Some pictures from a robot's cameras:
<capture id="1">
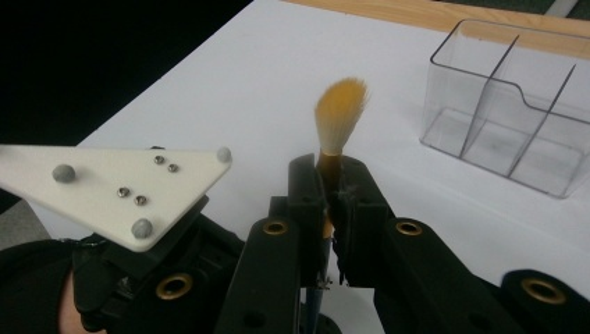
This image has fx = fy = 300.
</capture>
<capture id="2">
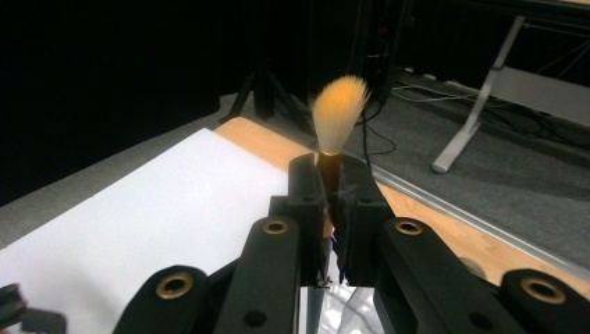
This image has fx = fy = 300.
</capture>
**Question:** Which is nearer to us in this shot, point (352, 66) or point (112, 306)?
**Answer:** point (112, 306)

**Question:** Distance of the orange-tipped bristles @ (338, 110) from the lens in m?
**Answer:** 0.085 m

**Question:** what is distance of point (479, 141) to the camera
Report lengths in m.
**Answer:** 1.593 m

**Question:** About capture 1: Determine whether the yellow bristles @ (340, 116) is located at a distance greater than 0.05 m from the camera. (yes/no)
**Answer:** yes

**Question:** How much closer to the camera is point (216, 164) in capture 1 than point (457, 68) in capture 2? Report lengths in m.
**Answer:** 1.798 m

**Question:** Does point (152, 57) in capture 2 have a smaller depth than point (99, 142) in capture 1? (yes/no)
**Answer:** no

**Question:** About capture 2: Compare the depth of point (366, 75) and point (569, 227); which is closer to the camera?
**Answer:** point (569, 227)

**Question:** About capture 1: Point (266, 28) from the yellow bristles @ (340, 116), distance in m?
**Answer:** 0.473 m

